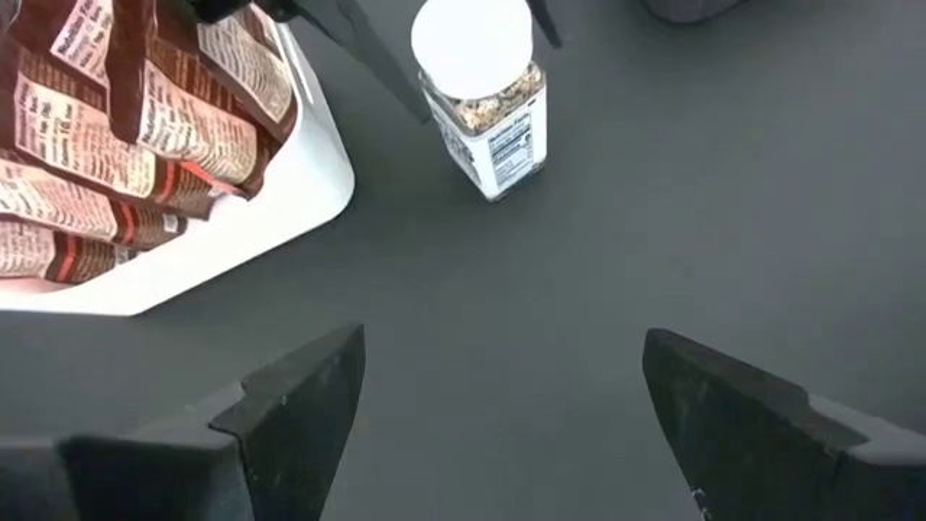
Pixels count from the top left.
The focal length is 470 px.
In the left-right direction, the white cap is displaced from the claw by 0.009m left.
The TCP must translate sideways to align with the white-capped jar, by 0.004m left.
The gap between the jaw tips and the packet at 60,258 is about 0.255m.
For the arm to point straight at the white cap, its up/down shift in the gripper's own frame is 0.074m up.
In gripper coordinates, the vertical delta from the gripper's pointing axis to the white-capped jar is 0.058m up.
In the gripper's forward direction, the gap from the tips to the white cap measures 0.090m.
